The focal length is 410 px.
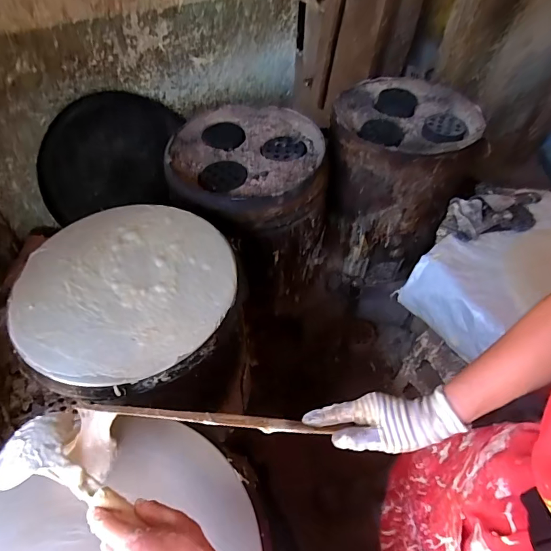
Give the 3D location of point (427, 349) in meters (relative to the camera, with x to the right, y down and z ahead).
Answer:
(0.415, 0.203, 1.108)

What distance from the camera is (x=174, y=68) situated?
40.33 inches

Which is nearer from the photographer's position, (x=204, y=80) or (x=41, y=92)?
(x=41, y=92)

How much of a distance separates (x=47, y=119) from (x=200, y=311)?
0.690m

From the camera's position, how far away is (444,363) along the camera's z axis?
1085 mm

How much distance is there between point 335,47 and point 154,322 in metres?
2.155

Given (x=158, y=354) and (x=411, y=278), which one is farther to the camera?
(x=411, y=278)

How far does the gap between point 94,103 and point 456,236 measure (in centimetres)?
95.1

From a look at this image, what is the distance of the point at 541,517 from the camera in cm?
33.6

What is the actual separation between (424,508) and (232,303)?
401 millimetres

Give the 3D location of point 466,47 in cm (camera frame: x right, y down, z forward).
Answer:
(76.5, -91.3, 167.7)

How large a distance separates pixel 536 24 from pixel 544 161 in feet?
1.722

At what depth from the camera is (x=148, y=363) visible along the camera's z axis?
0.588 m

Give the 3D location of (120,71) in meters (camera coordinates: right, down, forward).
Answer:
(-0.365, -0.477, 0.975)

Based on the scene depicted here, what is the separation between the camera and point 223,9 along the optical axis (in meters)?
0.976

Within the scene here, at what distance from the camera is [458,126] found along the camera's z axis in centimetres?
105.3

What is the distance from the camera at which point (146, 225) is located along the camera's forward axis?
75.5 cm

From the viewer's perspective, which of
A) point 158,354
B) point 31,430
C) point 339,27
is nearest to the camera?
point 31,430

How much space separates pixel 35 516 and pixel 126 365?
205mm

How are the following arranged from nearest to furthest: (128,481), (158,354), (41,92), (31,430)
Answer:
(31,430)
(128,481)
(158,354)
(41,92)

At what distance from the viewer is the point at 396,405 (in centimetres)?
45.7

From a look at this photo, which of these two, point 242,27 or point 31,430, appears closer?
point 31,430

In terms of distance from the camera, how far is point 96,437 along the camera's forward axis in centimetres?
50.5
